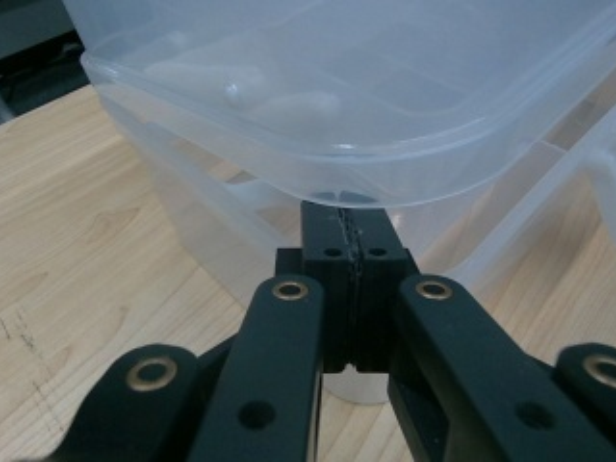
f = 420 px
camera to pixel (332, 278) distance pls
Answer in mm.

87 mm

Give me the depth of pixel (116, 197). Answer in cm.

29.0 cm

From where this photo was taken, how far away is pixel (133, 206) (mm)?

282 mm

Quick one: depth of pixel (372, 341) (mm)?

89 mm

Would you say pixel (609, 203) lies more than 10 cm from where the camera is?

yep

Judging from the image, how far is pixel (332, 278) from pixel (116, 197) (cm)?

24.7 cm

